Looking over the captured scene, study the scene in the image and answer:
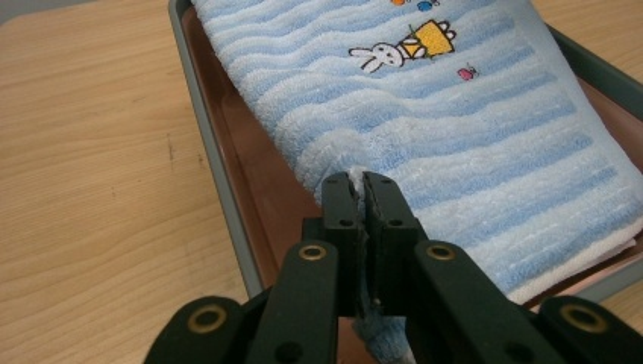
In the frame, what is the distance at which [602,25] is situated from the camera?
337mm

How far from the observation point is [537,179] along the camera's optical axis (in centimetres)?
14.0

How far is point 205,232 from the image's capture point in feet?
0.701

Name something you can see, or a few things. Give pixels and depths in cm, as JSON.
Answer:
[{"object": "embroidered rabbit", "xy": [382, 56], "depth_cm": 17.2}]

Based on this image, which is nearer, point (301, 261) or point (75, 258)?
point (301, 261)

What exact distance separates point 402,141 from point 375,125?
0.044ft

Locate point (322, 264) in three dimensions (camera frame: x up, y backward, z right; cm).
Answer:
(-1.7, -6.6, 0.0)

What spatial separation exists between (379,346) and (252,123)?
0.210m

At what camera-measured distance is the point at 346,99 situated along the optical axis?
146 mm

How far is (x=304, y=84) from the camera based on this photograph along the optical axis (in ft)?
0.487

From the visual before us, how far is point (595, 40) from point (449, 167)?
314mm

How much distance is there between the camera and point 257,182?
230 mm

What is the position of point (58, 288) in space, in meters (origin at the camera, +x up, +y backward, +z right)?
(-0.064, -0.194, -0.157)

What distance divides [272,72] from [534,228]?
12.9 cm

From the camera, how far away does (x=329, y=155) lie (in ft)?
0.385

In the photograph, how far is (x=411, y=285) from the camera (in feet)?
0.242

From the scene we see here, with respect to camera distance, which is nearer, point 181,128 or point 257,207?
point 257,207

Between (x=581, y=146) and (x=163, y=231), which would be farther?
(x=163, y=231)
